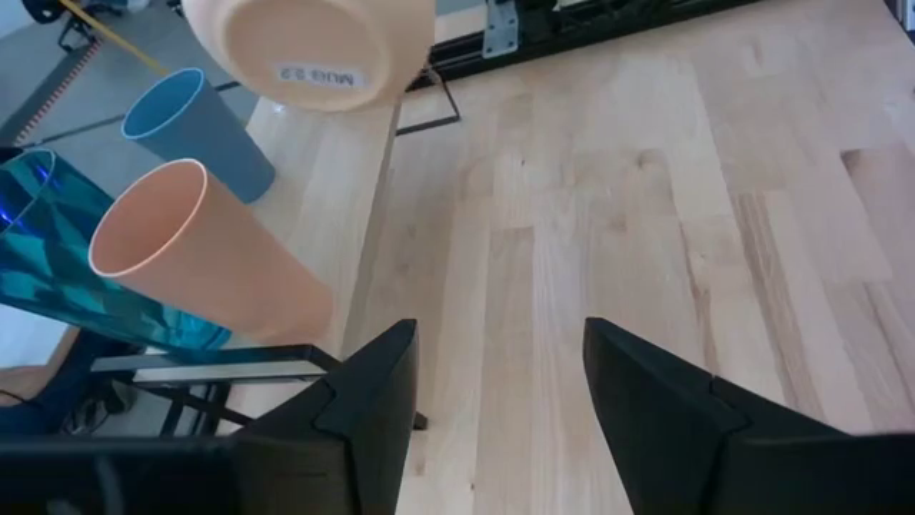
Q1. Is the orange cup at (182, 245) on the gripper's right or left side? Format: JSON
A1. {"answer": "left"}

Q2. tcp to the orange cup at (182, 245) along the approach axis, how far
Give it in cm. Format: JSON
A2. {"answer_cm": 11.8}

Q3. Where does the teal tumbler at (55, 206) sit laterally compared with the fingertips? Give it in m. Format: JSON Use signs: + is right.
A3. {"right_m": -0.235}

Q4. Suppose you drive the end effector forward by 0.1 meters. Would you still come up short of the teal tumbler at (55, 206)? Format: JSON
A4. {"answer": true}

